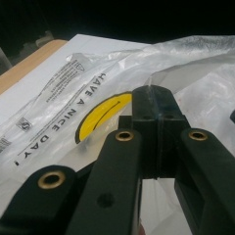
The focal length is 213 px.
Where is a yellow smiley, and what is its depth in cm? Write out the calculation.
Pixel: (102, 115)
Edges: (75, 134), (129, 92)
Apparent size = sqrt((129 - 75)**2 + (134 - 92)**2) = 68 px
Actual size ~ 10.9 cm
Depth = focal length * actual size / apparent size = 213 * 10.9 / 68 = 34.1 cm
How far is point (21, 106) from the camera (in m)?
0.367
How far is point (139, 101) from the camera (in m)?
0.108
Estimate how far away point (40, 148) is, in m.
0.297
